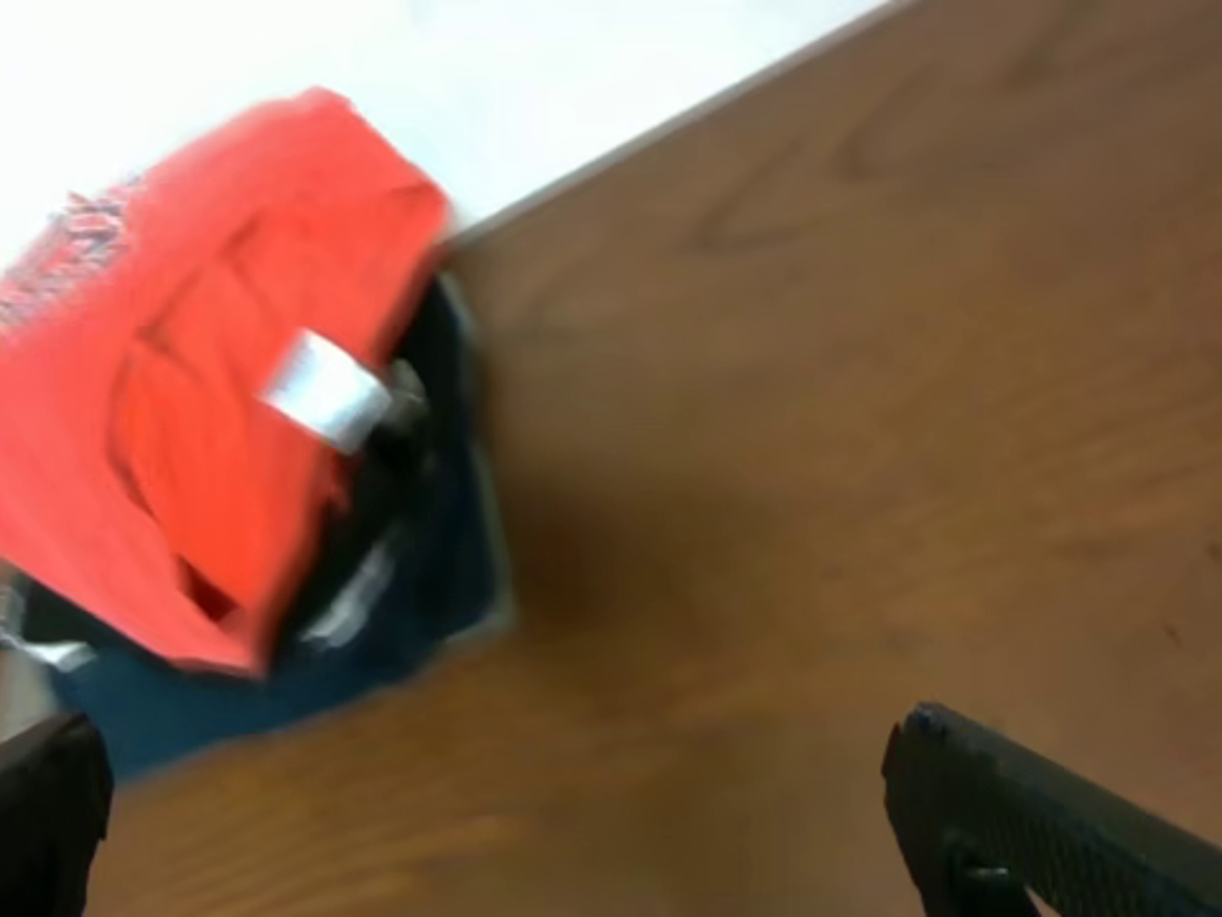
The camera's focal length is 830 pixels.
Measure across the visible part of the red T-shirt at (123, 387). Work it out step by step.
Real span ~ 21.6 cm
Edges: (38, 578), (245, 115)
Span in the image = sqrt((245 - 38)**2 + (578 - 115)**2) = 507 px
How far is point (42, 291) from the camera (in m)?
0.346
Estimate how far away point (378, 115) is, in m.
0.470
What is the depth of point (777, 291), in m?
0.451
